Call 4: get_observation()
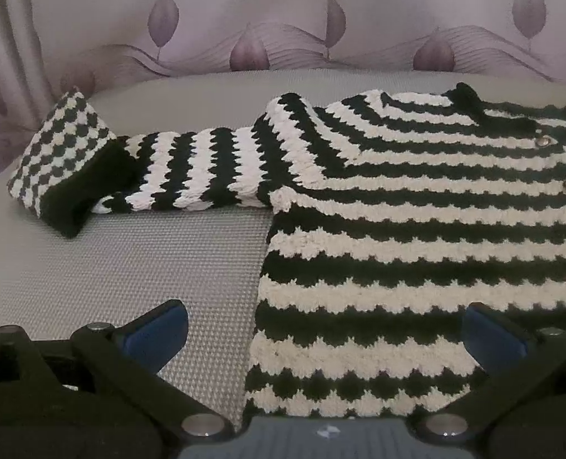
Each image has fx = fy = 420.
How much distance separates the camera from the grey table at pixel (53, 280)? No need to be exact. The camera is 258 mm from the grey table at pixel (53, 280).
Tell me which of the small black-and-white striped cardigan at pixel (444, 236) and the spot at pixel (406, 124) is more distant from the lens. I think the spot at pixel (406, 124).
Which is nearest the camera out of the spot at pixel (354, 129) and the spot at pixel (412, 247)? The spot at pixel (412, 247), by the look of it.
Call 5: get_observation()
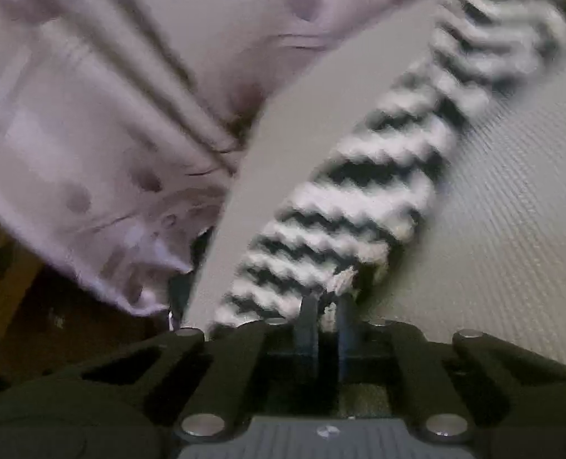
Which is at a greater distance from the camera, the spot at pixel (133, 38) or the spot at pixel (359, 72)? It would be the spot at pixel (133, 38).
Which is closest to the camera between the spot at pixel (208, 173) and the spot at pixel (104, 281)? The spot at pixel (208, 173), it seems.
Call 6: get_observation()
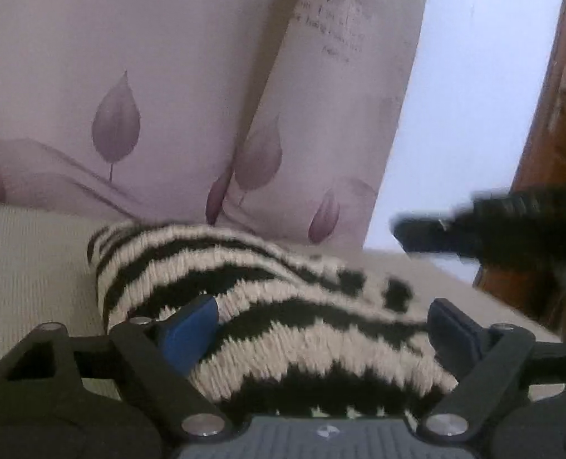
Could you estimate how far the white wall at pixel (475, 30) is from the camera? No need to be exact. 601 mm.
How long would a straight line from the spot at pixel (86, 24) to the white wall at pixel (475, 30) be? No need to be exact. Approximately 608 mm.
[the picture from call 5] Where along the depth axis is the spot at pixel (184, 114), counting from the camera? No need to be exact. It's roughly 548 mm from the lens.
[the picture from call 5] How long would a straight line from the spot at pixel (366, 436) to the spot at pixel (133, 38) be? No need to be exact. It comes to 557 mm.
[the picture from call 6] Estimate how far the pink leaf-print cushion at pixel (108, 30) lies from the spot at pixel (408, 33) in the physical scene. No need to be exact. 405 mm or so.
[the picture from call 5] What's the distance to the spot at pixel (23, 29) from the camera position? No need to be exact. Its depth is about 487 mm.
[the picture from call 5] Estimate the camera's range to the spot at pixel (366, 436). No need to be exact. Depth: 59 mm.
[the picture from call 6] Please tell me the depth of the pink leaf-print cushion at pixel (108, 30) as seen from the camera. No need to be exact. It's roughly 366 mm from the lens.
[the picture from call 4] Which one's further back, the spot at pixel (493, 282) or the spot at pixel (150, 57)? The spot at pixel (150, 57) is further away.
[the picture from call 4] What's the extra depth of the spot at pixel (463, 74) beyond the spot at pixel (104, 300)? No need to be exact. 247 mm more distance.
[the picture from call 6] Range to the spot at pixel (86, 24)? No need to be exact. Roughly 349 mm from the viewpoint.
